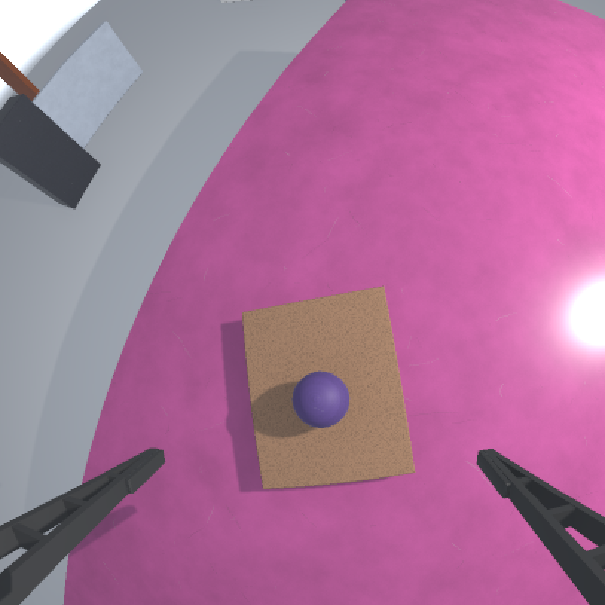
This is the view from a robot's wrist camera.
Operator: State whether the point at (394, 479) appears left or right of the gripper.
Robot: right
Operator: is the point at (370, 192) on the gripper's right side
Robot: yes
Operator: From what the wrist cam shows, up or down to be dead-on the point at (394, 479)?
Robot: down
Operator: Where does the box at pixel (344, 351) sit laterally compared with the fingertips?
Robot: 0.9 cm right
Operator: I need to center on the point at (399, 546). Shift left or right?
Robot: right
Operator: The box at pixel (344, 351): how far above or below the gripper axis, as the wrist camera sees it?
Robot: 0.8 cm up
Operator: how much further forward from the fingertips to the box at pixel (344, 351)
Robot: 16.8 cm
Operator: Quick sanity check: is the ball at pixel (320, 399) closer than 20 cm to the end effector tips?
Robot: yes
